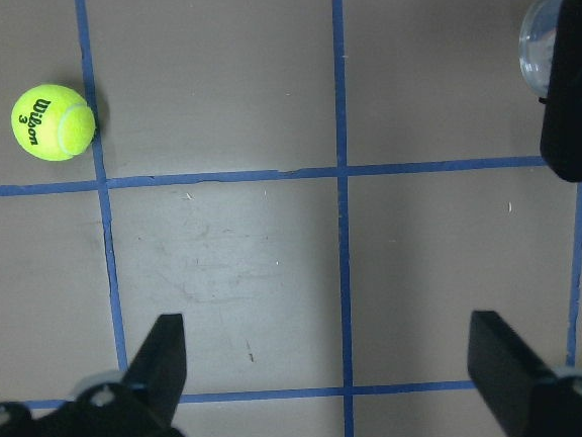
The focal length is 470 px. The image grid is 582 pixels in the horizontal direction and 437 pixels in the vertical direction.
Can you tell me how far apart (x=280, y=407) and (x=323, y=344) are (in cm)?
8.6

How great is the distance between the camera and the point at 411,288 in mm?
489

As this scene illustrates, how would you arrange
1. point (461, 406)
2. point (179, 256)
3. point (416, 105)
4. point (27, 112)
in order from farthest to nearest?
point (461, 406), point (179, 256), point (416, 105), point (27, 112)

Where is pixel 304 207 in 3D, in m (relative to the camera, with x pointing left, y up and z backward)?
(-0.014, 0.011, -0.471)

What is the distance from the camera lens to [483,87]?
448 mm

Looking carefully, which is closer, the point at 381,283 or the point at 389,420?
the point at 381,283

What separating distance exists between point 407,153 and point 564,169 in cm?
24.2

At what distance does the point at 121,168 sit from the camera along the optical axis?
0.462 metres

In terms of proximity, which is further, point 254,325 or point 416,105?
point 254,325

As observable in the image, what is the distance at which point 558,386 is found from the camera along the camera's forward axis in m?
0.104

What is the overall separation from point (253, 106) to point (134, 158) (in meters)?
0.126

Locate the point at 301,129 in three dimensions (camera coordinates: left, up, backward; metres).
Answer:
(-0.010, 0.086, -0.455)

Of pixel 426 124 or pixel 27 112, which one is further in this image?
pixel 426 124

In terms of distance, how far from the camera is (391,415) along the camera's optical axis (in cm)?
51.8

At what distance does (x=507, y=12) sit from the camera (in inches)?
17.12

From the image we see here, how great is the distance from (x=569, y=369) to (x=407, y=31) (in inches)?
15.41

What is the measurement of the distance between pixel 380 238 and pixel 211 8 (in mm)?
273

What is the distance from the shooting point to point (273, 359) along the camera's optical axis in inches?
19.86

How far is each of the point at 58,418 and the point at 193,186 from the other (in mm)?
376

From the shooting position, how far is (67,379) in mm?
508

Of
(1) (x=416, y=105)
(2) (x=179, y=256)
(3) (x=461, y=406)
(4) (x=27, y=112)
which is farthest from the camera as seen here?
(3) (x=461, y=406)

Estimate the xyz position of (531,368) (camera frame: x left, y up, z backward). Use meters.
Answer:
(-0.056, -0.035, -0.110)

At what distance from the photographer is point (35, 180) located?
464 mm
